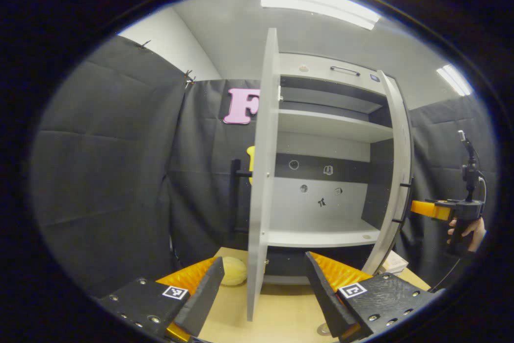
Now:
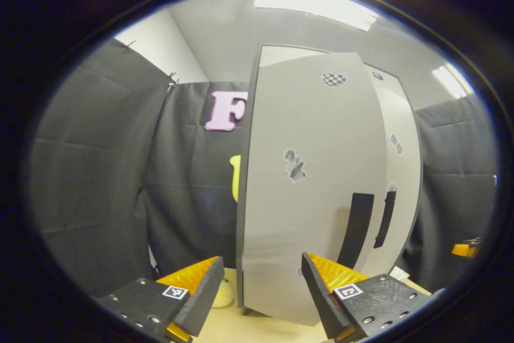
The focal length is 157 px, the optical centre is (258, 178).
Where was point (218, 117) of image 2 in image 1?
[235, 112]
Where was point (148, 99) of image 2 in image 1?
[169, 95]
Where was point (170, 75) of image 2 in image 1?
[187, 73]
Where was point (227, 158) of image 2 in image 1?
[244, 149]
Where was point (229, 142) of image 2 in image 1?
[245, 134]
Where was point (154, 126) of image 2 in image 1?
[176, 120]
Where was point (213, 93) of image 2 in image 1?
[230, 90]
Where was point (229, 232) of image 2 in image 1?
[245, 215]
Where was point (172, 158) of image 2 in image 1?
[194, 149]
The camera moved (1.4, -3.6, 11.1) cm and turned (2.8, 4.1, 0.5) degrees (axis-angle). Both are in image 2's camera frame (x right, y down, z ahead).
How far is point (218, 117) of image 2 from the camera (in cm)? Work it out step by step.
In image 1: (235, 112)
Lens distortion: too large to triangulate
Estimated depth ~ 85.9 cm
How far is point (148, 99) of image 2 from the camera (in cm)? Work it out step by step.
In image 1: (169, 95)
Lens distortion: too large to triangulate
Estimated depth ~ 67.6 cm
